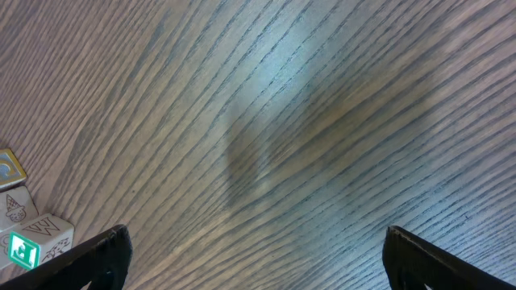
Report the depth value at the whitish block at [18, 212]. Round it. 23 cm
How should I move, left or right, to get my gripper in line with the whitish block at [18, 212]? Left
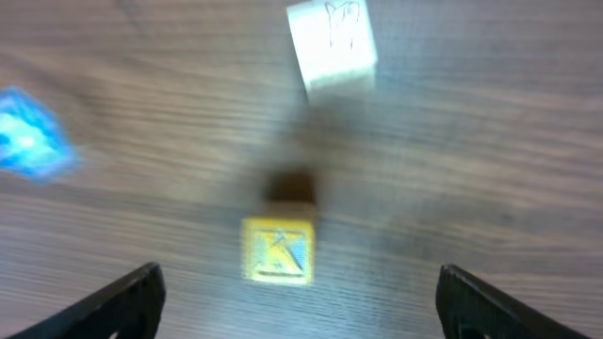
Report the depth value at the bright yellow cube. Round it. 13 cm
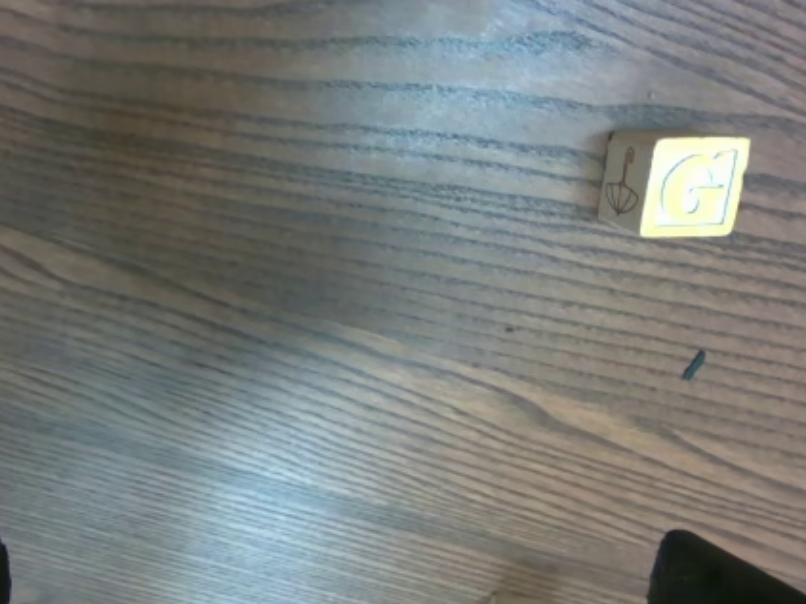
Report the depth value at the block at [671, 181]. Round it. 19 cm
